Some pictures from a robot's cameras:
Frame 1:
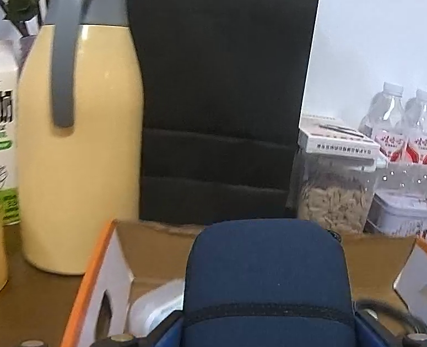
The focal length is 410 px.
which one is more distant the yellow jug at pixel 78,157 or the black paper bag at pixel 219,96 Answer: the black paper bag
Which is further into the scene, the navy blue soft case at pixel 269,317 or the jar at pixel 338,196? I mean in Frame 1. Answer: the jar
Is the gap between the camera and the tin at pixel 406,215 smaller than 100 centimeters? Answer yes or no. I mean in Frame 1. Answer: yes
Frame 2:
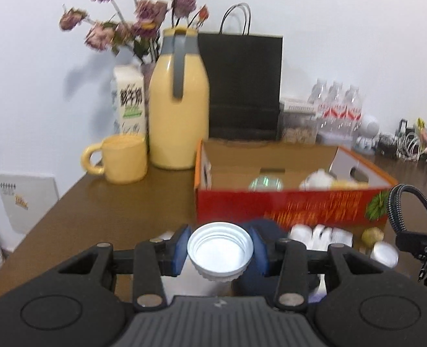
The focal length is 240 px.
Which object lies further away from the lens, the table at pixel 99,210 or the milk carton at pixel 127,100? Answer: the milk carton
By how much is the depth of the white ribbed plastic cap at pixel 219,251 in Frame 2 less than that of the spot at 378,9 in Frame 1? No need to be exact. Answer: 45 centimeters
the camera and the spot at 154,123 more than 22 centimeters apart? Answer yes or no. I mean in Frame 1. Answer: yes
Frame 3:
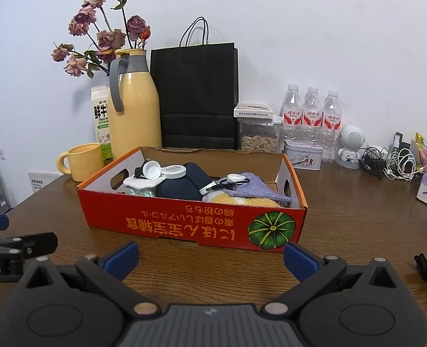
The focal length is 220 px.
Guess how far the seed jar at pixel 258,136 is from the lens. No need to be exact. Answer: 57 centimeters
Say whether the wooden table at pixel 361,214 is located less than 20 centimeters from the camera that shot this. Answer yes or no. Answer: no
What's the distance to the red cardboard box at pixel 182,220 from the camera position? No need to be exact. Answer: 27 centimeters
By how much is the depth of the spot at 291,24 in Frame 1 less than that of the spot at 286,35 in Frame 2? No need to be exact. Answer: 17 centimeters
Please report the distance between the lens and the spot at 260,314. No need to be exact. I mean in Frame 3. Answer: 5 centimeters
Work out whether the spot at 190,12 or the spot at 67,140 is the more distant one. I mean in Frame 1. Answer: the spot at 190,12
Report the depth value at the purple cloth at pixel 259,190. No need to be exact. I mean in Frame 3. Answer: 32 centimeters
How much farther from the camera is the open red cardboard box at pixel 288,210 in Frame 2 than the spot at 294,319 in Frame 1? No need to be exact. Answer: 19 centimeters
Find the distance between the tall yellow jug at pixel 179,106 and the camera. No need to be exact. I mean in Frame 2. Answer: 48 centimeters
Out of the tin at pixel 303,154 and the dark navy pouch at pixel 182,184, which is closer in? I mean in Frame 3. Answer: the dark navy pouch
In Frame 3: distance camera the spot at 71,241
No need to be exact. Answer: 28 centimeters
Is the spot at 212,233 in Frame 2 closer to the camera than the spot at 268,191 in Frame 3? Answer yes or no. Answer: yes
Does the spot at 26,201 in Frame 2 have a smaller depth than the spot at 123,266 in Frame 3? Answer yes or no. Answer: no
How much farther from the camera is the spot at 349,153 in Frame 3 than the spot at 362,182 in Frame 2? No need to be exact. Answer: 19 centimeters
